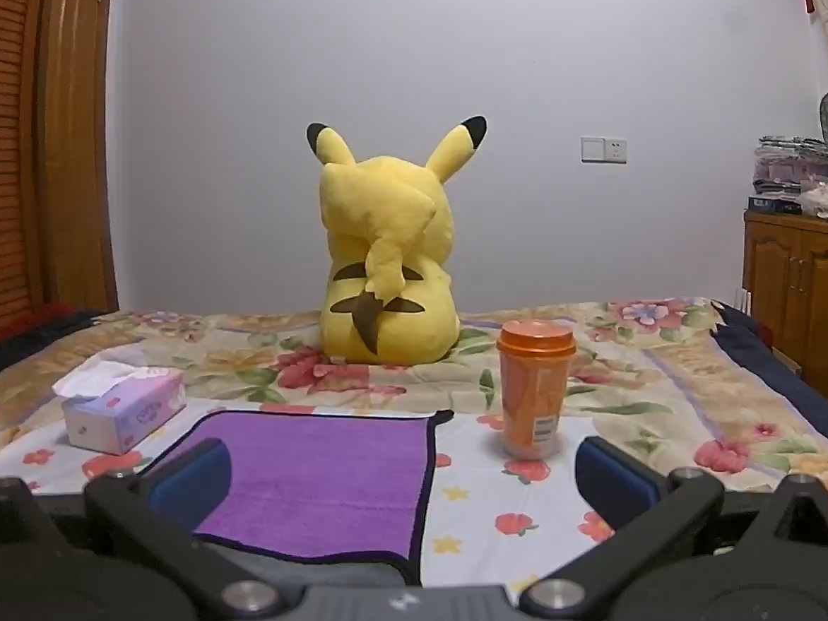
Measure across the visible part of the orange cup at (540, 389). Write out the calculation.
Real size: about 6.5 cm
Edge pixels: (501, 389), (565, 389)
Size in the image = 565 - 501 = 64 px
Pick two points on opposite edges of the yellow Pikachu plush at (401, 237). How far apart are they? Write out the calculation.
Real size: about 35.3 cm
Edge pixels: (398, 159), (406, 364)
Size in the image = sqrt((406 - 398)^2 + (364 - 159)^2) = 205 px
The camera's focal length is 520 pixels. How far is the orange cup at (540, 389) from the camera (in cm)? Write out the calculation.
Distance = focal length * real size / size in the image = 520 * 6.5 / 64 = 52.8 cm
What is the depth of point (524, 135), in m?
1.724
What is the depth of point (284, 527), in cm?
40.7
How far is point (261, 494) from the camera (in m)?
0.456
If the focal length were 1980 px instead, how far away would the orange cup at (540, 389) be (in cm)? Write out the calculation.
Distance = focal length * real size / size in the image = 1980 * 6.5 / 64 = 201.1 cm
